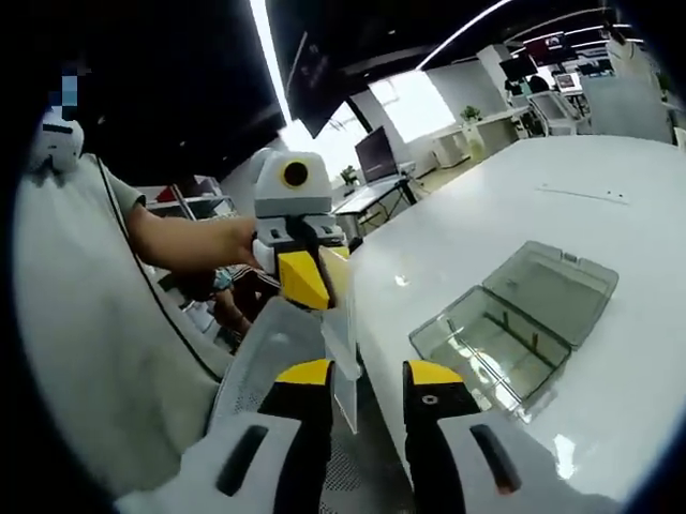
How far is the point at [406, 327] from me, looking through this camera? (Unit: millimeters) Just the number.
350
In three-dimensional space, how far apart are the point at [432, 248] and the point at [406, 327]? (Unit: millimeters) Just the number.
230
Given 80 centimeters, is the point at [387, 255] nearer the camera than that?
yes
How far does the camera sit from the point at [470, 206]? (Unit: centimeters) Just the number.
58.4
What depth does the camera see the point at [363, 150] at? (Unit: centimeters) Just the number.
102.6
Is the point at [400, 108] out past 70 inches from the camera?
yes
